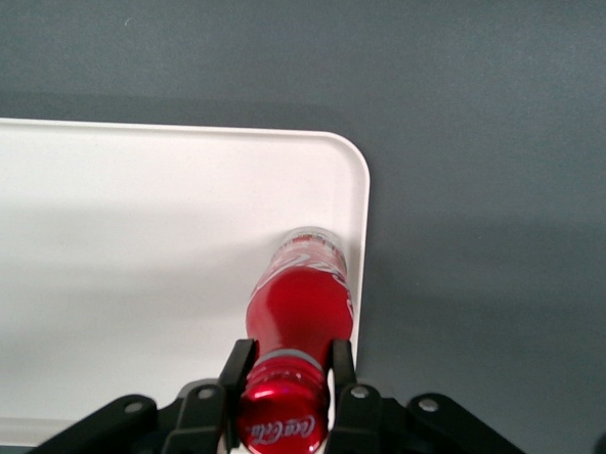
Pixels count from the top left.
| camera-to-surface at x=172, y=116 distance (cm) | 28.3 |
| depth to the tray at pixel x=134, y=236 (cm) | 30.2 |
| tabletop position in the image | x=491, y=84 |
